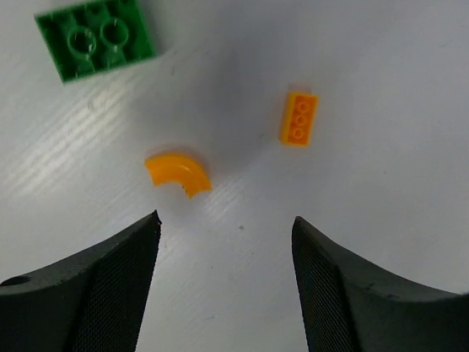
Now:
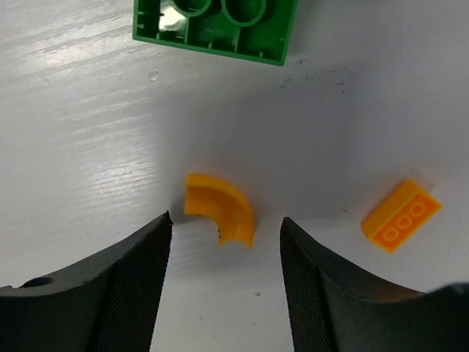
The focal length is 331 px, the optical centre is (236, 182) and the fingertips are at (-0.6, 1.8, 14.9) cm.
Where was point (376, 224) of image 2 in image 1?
[285, 131]
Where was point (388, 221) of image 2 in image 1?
[290, 125]
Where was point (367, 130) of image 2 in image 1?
[243, 74]
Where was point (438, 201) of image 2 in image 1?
[313, 95]
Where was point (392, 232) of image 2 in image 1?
[298, 131]
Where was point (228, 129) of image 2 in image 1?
[154, 115]
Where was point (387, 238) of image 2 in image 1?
[297, 137]
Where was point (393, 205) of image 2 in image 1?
[288, 113]
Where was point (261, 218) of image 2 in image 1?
[209, 165]
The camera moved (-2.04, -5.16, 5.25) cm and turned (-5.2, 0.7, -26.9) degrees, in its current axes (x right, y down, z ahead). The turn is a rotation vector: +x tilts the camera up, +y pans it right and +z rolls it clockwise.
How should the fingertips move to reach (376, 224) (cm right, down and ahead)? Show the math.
Same point in image 1: (285, 131)
Lens distortion: small
Without the rotation = (285, 131) rotated by (5.2, -0.7, 26.9) degrees = (307, 128)
Disparity in y = 128 - 224 = -96 px
Pixels from centre = 128 - 182 = -54 px
Depth = (focal length * move down - pixels from centre * move ahead) / disparity = (331 * (-5.16) - (-54) * 5.25) / (-96) = (-1707.96 - (-283.5)) / (-96) = -1424.46 / (-96) = 14.8 cm
Right of the camera = (x - centre x) * depth / focal length = (376 - 236) * 14.8 / 331 = 6.3 cm
Down from the camera = (y - centre y) * depth / focal length = (224 - 182) * 14.8 / 331 = 1.9 cm
Offset = (right, down, depth) - fingertips = (6.3, 1.9, 14.8) - (-0.6, 1.8, 14.9) = (6.9, 0.1, -0.1) cm
Between the fingers? no
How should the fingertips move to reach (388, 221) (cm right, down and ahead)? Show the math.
Same point in image 1: (290, 125)
Lens distortion: small
Without the rotation = (290, 125) rotated by (5.2, -0.7, 26.9) degrees = (314, 125)
Disparity in y = 125 - 221 = -96 px
Pixels from centre = 125 - 182 = -57 px
Depth = (focal length * move down - pixels from centre * move ahead) / disparity = (331 * (-5.16) - (-57) * 5.25) / (-96) = (-1707.96 - (-299.25)) / (-96) = -1408.71 / (-96) = 14.7 cm
Right of the camera = (x - centre x) * depth / focal length = (388 - 236) * 14.7 / 331 = 6.8 cm
Down from the camera = (y - centre y) * depth / focal length = (221 - 182) * 14.7 / 331 = 1.7 cm
Offset = (right, down, depth) - fingertips = (6.8, 1.7, 14.7) - (-0.6, 1.8, 14.9) = (7.4, -0.1, -0.2) cm
Between the fingers? no
